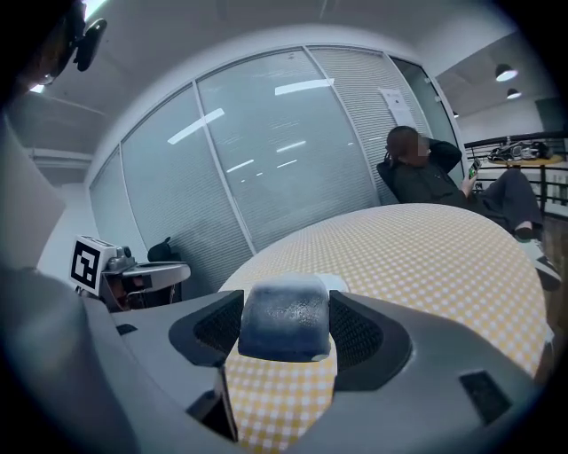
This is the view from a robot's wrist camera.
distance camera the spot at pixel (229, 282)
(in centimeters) 51.0cm
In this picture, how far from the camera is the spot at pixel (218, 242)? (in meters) 0.998m
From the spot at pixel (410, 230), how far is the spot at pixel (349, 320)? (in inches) 18.3in
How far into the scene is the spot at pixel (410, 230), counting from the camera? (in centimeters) 34.3cm
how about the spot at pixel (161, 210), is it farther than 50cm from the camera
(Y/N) Y
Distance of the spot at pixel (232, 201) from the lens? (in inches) 37.1in
